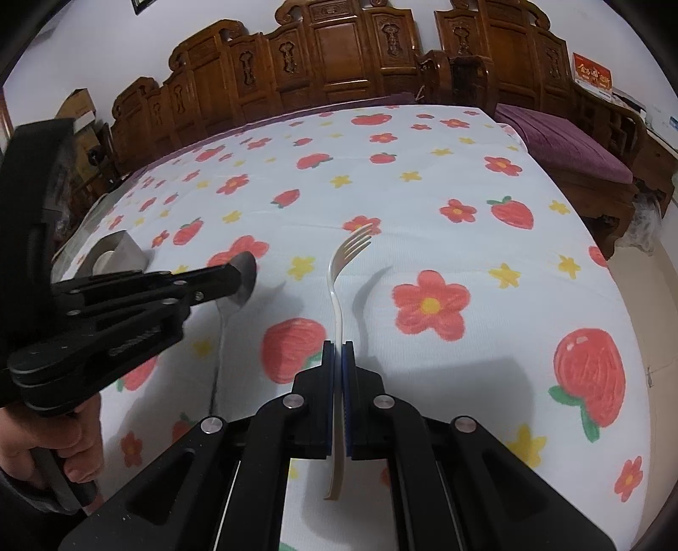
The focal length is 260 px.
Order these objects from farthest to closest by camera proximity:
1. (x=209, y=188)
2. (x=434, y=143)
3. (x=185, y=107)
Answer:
(x=185, y=107) > (x=209, y=188) > (x=434, y=143)

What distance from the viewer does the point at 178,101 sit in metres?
1.022

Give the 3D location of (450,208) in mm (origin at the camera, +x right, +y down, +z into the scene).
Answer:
(108, -74, 226)

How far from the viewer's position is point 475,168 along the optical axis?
0.266m

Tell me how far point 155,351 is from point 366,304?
135 millimetres

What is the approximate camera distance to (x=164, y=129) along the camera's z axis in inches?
44.91

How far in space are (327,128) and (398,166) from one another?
22.4 centimetres

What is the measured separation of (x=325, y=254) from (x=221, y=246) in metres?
0.123

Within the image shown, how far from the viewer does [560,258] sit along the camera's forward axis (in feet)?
0.545

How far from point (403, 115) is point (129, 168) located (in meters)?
2.002

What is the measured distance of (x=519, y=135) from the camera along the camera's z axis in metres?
0.496

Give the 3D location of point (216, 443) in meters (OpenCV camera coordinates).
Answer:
(-0.034, 0.044, 0.058)

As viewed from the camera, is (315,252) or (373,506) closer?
(373,506)

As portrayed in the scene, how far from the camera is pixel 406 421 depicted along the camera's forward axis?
6.8cm

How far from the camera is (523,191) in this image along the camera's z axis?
22.6 cm

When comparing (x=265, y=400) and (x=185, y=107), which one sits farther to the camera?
(x=185, y=107)

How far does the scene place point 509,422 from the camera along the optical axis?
0.111 metres
